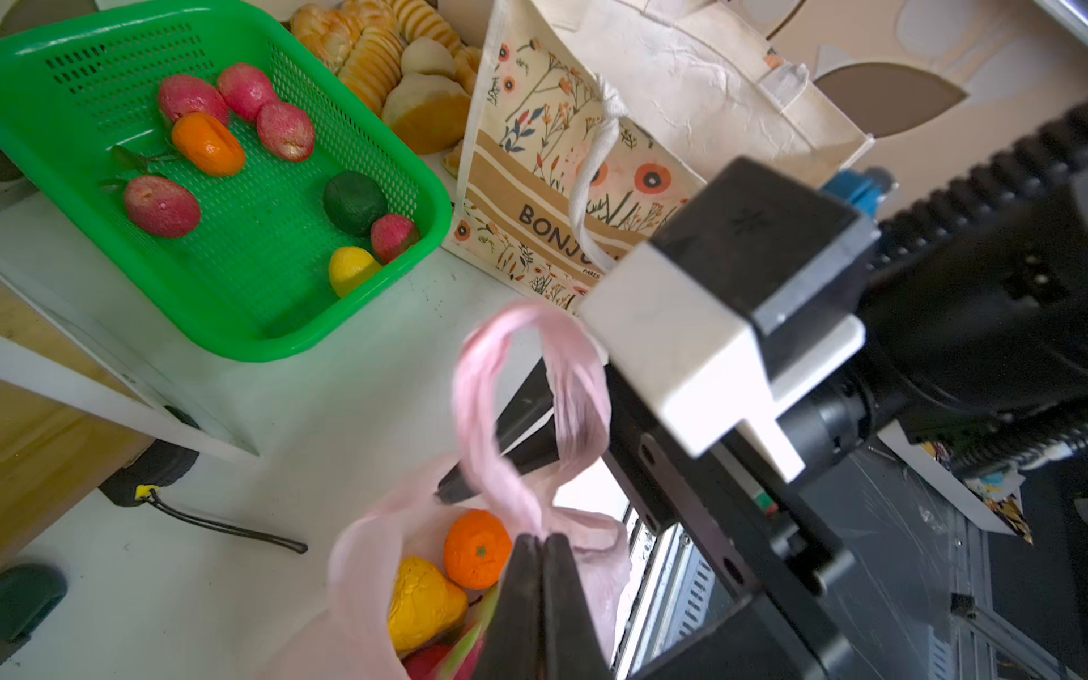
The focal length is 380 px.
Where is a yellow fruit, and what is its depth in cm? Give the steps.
Location: (353, 265)
Edge pixels: (330, 281), (368, 252)
Span in the image = sqrt((368 - 330)^2 + (281 - 252)^2) = 48 px
Actual span ≈ 4.9 cm
Distance from the camera = focal length * actual span / span in the image = 380 * 4.9 / 48 = 38.8 cm
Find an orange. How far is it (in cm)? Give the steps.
Location: (205, 143)
Edge pixels: (192, 162), (226, 128)
Span in the image = sqrt((226 - 192)^2 + (162 - 128)^2) = 48 px
Actual span ≈ 4.9 cm
Distance from the camera = focal length * actual span / span in the image = 380 * 4.9 / 48 = 38.8 cm
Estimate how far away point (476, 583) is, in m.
0.353
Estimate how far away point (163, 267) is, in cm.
34.3
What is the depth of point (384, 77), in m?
0.527
